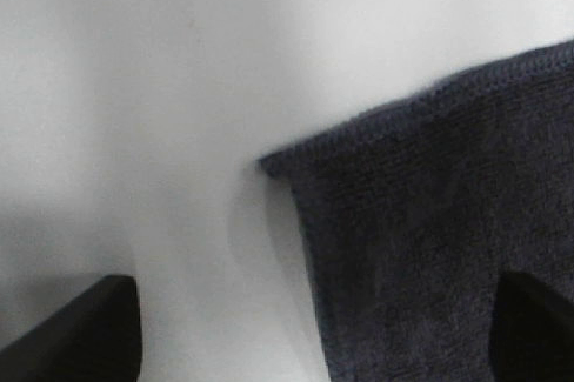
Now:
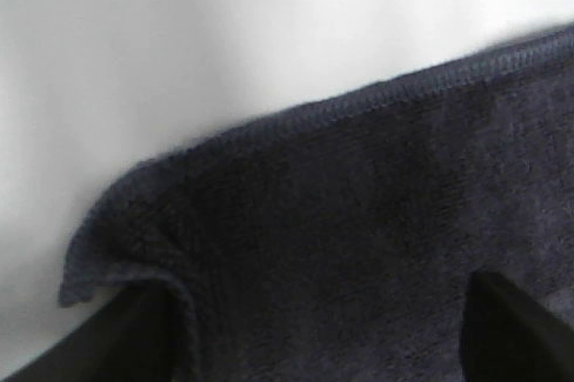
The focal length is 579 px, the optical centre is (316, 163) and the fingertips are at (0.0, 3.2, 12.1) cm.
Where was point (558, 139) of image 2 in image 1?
out of view
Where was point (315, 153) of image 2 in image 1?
[545, 95]
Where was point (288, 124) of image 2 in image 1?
[522, 67]
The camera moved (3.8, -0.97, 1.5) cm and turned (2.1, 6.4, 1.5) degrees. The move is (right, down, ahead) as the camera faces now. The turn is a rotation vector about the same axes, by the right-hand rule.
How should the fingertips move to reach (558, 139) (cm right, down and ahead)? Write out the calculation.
Match in image 1: out of view, so can't triangulate
Estimated depth ≈ 15.2 cm
Right of the camera = (x − centre x) × depth / focal length = (558 − 316) × 15.2 / 579 = 6.4 cm
Down from the camera = (y − centre y) × depth / focal length = (139 − 163) × 15.2 / 579 = -0.6 cm
From the fingertips = (right, down, depth) − fingertips = (6.4, -0.6, 15.2) − (0.0, 3.2, 12.1) = (6.4, -3.8, 3.1) cm
Between the fingers? no
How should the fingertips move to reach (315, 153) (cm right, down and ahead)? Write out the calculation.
Match in image 1: (545, 95)
Lens distortion: small
With the camera's turn undone = (545, 95) rotated by (-2.1, -6.4, -1.5) degrees = (471, 114)
Disparity in x = 471 − 315 = 156 px
Pixels from centre = 471 − 316 = 155 px
Depth = (focal length × move right − pixels from centre × move ahead) / disparity = (579 × 3.8 − 155 × 1.5) / 156 = (2200.2 − 232.5) / 156 = 1967.7 / 156 = 12.6 cm
Right of the camera = (x − centre x) × depth / focal length = (315 − 316) × 12.6 / 579 = 0.0 cm
Down from the camera = (y − centre y) × depth / focal length = (153 − 163) × 12.6 / 579 = -0.2 cm
From the fingertips = (right, down, depth) − fingertips = (0.0, -0.2, 12.6) − (0.0, 3.2, 12.1) = (0.0, -3.4, 0.5) cm
Between the fingers? no
